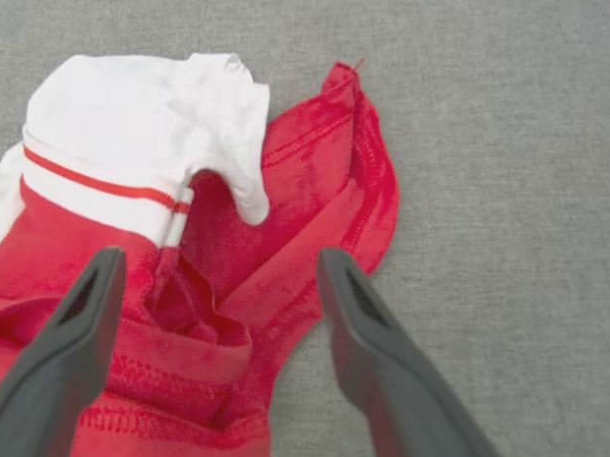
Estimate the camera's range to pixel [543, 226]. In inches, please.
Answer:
Around 8.6 inches.
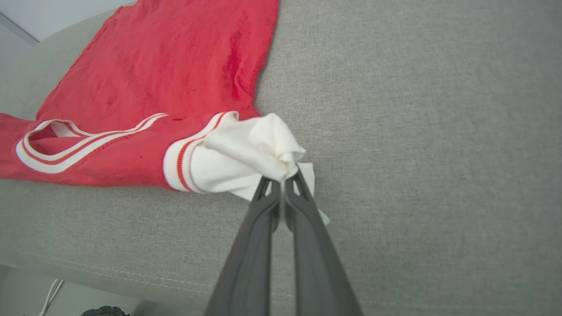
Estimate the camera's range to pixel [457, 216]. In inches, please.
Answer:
Around 5.3 inches.
